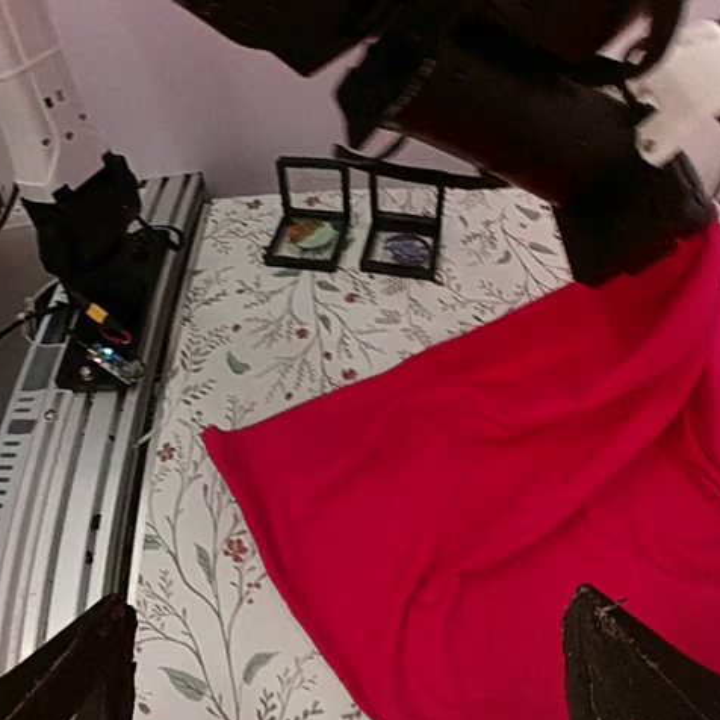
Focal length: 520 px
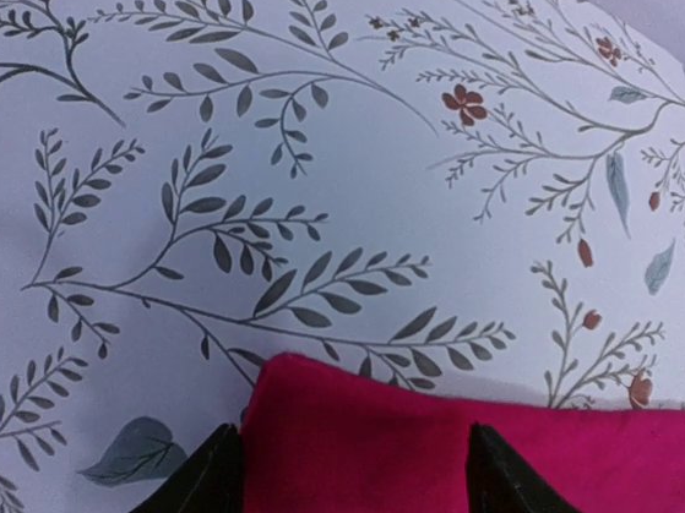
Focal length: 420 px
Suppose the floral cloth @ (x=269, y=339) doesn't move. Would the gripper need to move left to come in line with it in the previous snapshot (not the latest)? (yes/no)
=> yes
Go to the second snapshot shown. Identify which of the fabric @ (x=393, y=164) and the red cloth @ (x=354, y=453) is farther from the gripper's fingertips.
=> the fabric
